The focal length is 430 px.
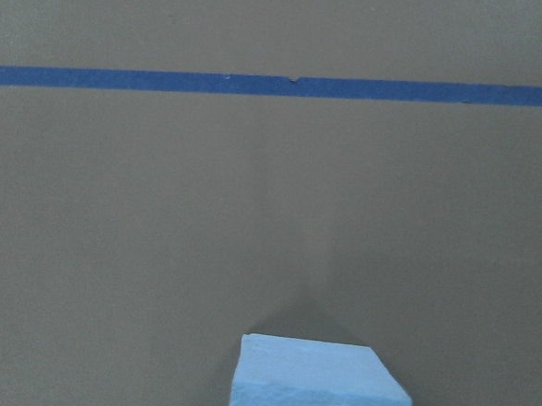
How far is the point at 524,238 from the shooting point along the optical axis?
0.685 ft

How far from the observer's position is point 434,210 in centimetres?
21.1

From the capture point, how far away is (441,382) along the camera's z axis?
0.205 meters

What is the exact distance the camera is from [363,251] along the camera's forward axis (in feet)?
0.689

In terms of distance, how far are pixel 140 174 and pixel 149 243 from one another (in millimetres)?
35

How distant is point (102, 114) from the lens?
0.712 feet

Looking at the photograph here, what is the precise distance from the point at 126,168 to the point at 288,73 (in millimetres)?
95

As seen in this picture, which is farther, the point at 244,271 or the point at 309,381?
the point at 244,271

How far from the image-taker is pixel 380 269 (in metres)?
0.209

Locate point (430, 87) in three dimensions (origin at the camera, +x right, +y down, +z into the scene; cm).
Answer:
(8.1, -5.9, 21.5)

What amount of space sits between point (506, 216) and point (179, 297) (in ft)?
0.544

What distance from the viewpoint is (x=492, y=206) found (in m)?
0.210

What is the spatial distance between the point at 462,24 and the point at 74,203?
21.6cm

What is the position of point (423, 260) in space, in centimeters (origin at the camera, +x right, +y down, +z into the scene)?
(7.5, 2.8, 20.9)

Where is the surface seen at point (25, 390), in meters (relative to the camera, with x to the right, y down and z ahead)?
(-0.120, 0.092, 0.209)

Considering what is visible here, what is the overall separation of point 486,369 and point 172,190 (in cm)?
17.6

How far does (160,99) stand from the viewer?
8.54 inches

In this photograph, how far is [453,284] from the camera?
0.208 m

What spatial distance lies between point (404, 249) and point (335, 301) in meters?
0.042

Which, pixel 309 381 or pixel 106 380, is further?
pixel 106 380
